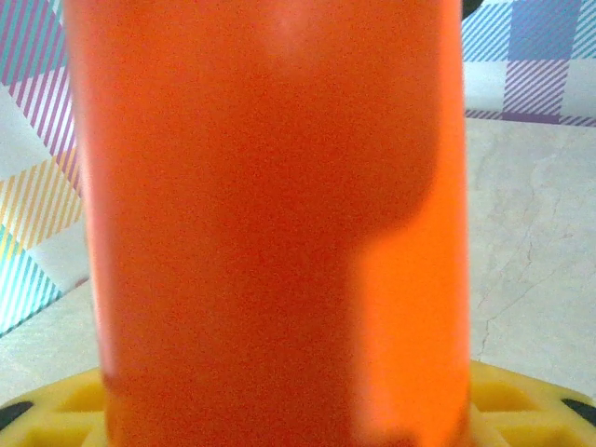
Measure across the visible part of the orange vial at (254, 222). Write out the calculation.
Actual size ≈ 5.4 cm
Endpoints: (86, 225), (466, 220)
Size in the image = √((466 − 86)² + (225 − 220)²) = 380 px
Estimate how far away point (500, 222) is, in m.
0.41
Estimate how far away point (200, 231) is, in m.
0.05
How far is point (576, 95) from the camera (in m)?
0.57
